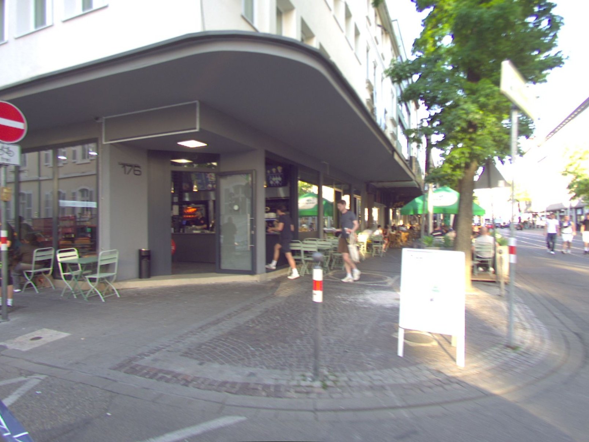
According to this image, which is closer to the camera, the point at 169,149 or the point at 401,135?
the point at 169,149

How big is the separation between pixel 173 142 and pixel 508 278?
20.8 feet

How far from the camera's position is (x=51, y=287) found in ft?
25.5

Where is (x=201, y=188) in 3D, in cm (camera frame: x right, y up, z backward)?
(-330, 113, -1295)

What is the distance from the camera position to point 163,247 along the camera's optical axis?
26.9 ft

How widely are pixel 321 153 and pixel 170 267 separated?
560 centimetres

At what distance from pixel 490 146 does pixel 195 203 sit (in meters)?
10.6

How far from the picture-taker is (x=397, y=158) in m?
12.0

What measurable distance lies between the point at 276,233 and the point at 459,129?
471 centimetres

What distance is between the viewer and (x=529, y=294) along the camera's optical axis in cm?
812

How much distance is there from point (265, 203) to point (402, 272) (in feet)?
15.9

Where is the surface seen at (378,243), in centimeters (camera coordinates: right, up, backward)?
(391, -102, -1722)

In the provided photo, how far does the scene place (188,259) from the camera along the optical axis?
37.3 ft

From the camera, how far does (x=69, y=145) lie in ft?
25.1

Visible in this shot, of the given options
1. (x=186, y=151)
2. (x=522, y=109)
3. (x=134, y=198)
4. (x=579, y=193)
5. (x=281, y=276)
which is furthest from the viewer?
(x=579, y=193)

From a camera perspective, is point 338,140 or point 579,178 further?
point 579,178

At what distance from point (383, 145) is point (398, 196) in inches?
645

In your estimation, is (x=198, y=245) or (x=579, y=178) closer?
(x=198, y=245)

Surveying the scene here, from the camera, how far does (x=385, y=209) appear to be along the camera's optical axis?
83.9ft

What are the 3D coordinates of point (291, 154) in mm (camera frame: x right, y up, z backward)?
(-86, 1774, -10118)

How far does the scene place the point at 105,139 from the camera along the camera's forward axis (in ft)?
23.7

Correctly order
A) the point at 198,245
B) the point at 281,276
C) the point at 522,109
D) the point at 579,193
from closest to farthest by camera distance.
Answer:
the point at 522,109 → the point at 281,276 → the point at 198,245 → the point at 579,193

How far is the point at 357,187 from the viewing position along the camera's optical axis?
57.2 ft
